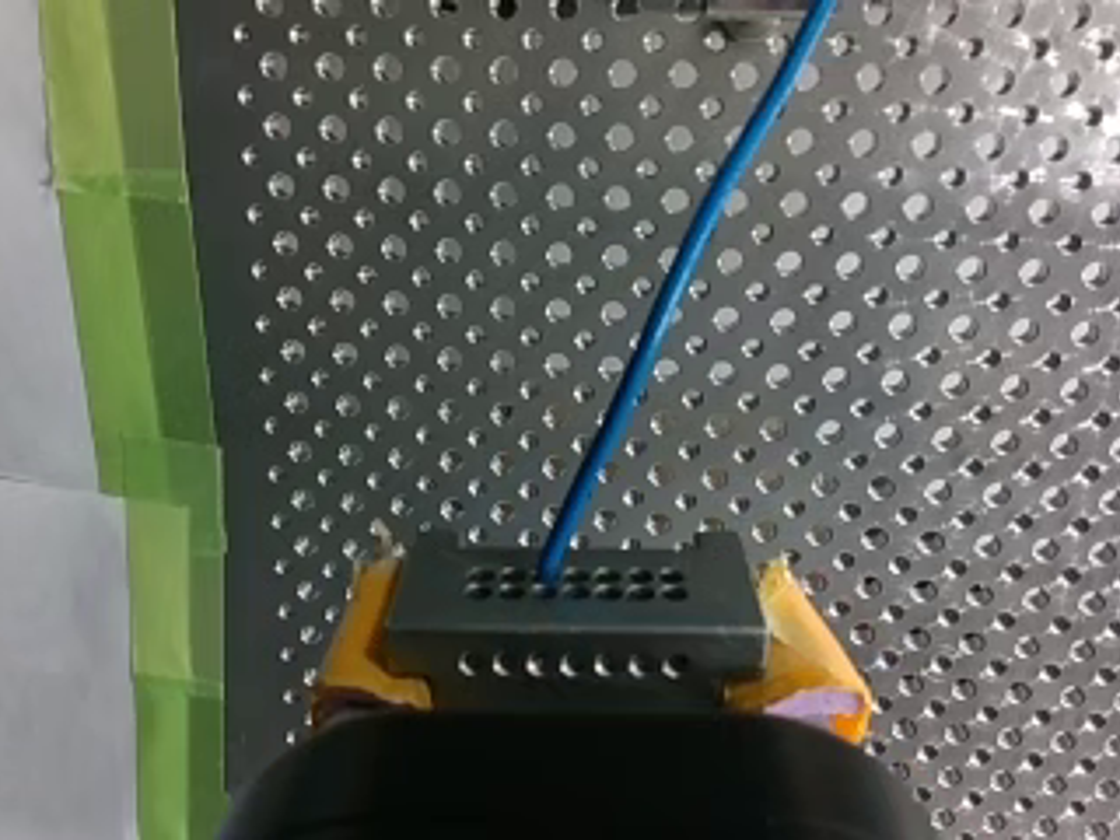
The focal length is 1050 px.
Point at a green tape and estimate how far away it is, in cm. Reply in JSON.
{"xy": [134, 264], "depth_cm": 39.1}
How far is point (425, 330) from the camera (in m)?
0.392
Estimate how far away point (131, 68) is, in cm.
36.8
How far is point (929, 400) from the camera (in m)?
0.374
